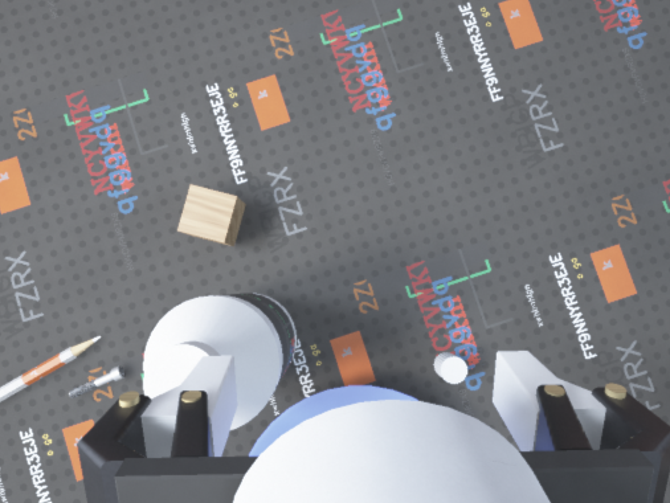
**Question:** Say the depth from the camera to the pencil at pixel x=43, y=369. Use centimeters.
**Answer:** Close to 33.7 centimeters.

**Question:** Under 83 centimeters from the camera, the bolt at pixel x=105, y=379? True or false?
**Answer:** True.

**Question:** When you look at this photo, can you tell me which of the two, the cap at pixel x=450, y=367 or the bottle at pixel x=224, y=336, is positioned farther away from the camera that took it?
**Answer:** The cap is further away.

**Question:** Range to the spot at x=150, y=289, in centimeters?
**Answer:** Maybe 34.9 centimeters.

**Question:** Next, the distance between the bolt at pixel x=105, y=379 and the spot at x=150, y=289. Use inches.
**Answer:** Estimated: 2.7 inches.

